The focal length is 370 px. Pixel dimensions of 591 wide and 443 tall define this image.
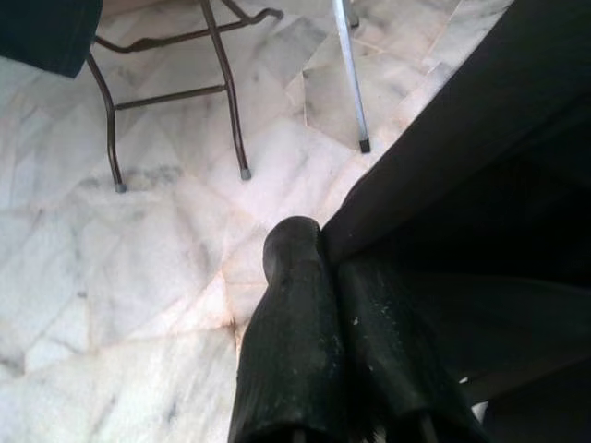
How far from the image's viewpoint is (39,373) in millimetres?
938

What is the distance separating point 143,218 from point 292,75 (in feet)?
1.888

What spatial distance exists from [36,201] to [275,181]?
2.684ft

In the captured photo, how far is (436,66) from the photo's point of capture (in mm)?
911

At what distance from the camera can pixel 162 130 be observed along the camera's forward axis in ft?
3.619

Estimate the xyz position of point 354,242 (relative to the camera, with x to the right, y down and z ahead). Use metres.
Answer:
(0.012, 0.003, 0.076)

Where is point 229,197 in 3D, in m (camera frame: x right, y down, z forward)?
(-0.164, -0.072, 0.943)

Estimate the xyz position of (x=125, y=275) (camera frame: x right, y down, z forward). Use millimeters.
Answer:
(-442, 129, 965)

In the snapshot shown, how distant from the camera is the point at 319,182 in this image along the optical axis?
88.7cm

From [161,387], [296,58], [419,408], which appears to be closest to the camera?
[419,408]

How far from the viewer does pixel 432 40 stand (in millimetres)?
947

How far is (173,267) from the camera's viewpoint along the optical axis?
0.927 meters

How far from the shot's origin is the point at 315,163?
0.906 metres

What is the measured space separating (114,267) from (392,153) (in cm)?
104.3

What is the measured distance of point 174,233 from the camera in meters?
0.959

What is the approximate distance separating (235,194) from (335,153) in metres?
0.271

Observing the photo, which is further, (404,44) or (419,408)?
(404,44)

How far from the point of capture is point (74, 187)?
1140 millimetres

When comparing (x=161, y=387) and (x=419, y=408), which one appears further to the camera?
(x=161, y=387)

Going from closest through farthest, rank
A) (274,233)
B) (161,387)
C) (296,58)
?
(274,233) < (161,387) < (296,58)

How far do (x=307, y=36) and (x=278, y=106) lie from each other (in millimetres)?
269

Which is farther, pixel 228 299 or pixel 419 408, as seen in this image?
pixel 228 299

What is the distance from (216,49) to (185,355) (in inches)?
27.82
